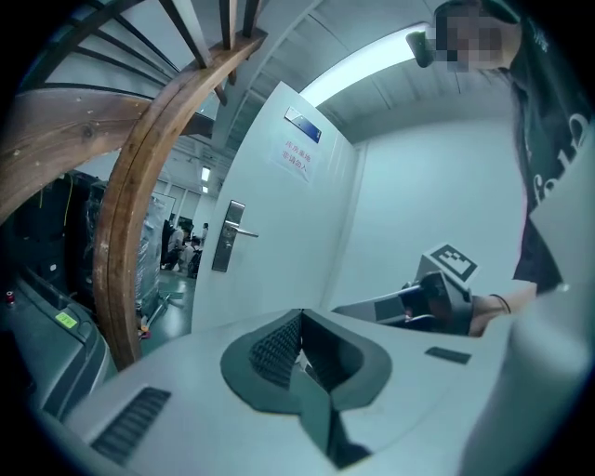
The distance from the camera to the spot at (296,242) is 86 cm.
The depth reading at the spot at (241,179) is 62 cm.
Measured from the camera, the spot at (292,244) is 85 cm away.
